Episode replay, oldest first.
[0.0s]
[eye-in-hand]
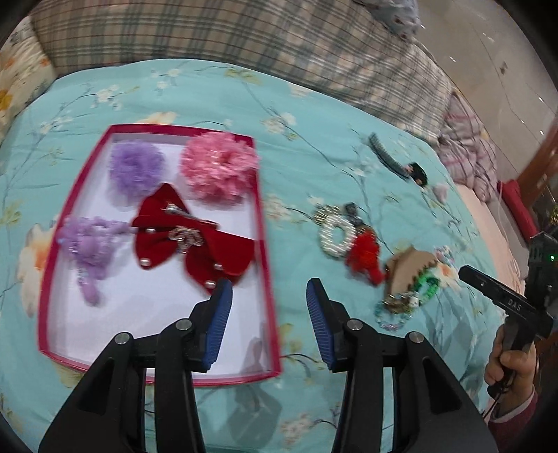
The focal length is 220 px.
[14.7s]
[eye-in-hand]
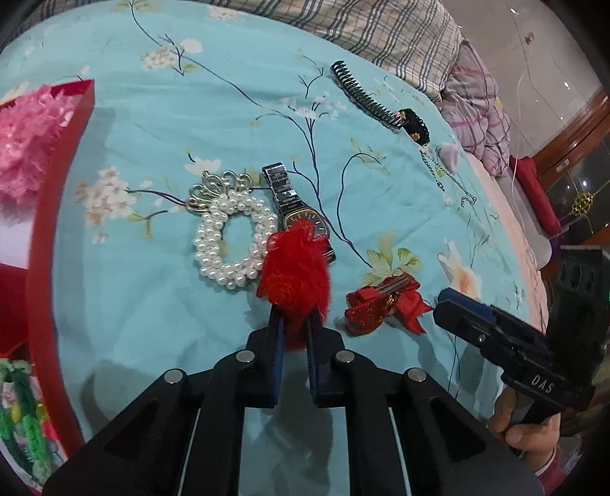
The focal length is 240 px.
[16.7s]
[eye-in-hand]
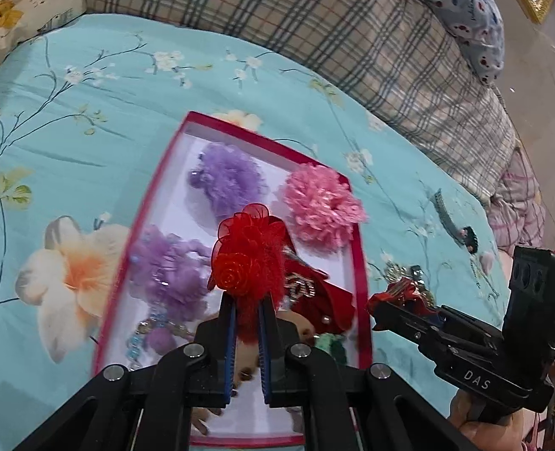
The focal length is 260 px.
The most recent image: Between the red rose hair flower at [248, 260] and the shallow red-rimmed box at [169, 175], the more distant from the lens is the shallow red-rimmed box.
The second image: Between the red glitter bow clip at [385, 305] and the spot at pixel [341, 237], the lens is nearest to the red glitter bow clip at [385, 305].
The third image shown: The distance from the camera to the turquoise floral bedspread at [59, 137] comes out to 17.8 cm.
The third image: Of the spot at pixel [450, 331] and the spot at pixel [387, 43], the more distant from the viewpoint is the spot at pixel [387, 43].
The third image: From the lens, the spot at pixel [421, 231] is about 41.4 cm away.
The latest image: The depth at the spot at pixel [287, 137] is 34.0 cm.
